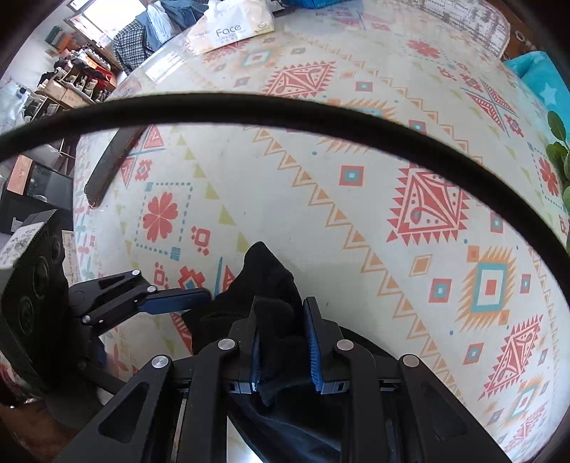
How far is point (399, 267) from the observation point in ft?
0.47

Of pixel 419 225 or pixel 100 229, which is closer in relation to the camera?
pixel 419 225

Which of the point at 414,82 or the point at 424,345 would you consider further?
the point at 414,82

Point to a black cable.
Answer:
(285, 106)

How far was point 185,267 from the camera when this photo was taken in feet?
0.60

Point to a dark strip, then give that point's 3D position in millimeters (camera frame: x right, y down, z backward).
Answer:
(114, 160), at (-252, -128, -240)

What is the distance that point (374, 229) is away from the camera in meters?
0.15

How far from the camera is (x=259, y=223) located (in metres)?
0.17

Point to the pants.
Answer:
(267, 285)

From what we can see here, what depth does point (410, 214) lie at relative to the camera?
147 millimetres

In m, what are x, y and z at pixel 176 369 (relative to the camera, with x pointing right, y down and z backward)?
(-0.040, 0.047, -0.067)

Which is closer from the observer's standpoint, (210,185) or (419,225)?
(419,225)

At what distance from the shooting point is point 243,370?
6.8 centimetres

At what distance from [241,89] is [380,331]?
0.29m

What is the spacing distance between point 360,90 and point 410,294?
20.2 centimetres

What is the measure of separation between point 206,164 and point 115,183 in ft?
0.56

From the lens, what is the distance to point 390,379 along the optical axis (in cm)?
6.1

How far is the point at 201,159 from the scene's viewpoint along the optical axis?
20.4cm

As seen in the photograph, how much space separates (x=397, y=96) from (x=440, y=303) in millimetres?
203

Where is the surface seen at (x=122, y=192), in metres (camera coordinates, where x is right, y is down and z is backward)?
(-0.215, -0.071, -0.232)
